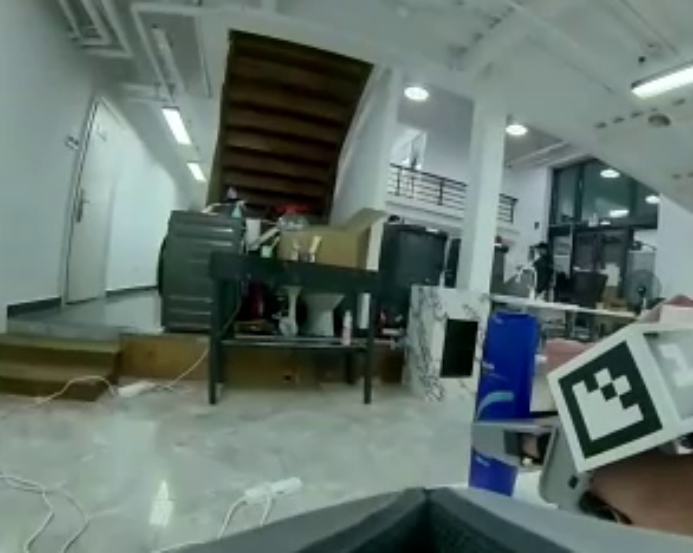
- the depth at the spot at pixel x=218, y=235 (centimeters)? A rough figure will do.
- Approximately 262cm.
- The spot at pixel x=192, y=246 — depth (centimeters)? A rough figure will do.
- Somewhere near 257cm.
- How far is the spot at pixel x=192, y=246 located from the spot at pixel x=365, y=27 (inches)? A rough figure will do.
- Around 90in.
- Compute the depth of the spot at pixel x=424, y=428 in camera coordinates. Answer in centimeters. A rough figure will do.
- It's about 187cm away.
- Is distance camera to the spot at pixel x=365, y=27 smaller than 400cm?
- Yes
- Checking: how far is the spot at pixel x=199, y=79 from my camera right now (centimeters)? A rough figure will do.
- Close to 370cm.
